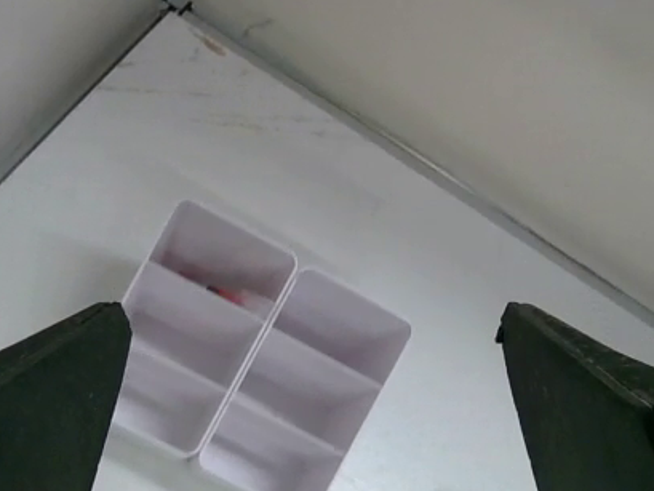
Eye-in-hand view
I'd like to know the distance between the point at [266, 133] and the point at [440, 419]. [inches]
~13.0 inches
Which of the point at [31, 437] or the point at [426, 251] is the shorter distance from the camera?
The point at [31, 437]
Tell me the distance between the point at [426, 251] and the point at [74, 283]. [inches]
~13.4 inches
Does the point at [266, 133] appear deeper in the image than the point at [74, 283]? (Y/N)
Y
